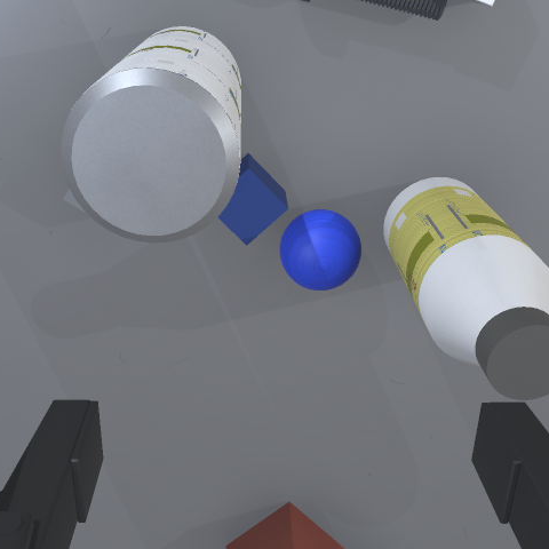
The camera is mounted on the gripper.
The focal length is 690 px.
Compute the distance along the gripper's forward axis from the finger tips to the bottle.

The approach-axis offset between the TCP and the bottle is 0.112 m.

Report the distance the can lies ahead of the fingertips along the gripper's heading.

Only counting the approach direction, the can is forward of the fingertip plane by 0.082 m.

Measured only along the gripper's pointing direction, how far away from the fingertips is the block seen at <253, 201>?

The approach-axis offset between the TCP and the block seen at <253, 201> is 0.190 m.

